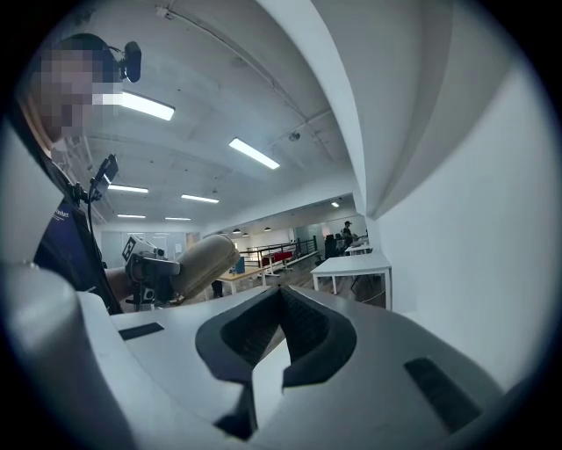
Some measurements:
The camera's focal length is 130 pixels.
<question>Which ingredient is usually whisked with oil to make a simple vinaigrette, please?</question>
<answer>Vinegar</answer>
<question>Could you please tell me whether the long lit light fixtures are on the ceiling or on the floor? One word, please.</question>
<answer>Ceiling</answer>
<question>What's the depth of the spot near x=207, y=260 in this frame? I need it in metres.</question>
<answer>0.22 meters</answer>
<question>Guess how far point x=176, y=213 is from the lens. I need it in metres.</question>
<answer>5.22 meters</answer>
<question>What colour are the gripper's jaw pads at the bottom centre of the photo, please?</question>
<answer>The gripper's jaw pads are black.</answer>
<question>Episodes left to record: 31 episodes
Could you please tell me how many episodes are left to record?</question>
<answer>There are 31 episodes left to record.</answer>
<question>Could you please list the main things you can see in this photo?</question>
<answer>Gripper, people, tables, ceiling lights, railing, handheld device</answer>
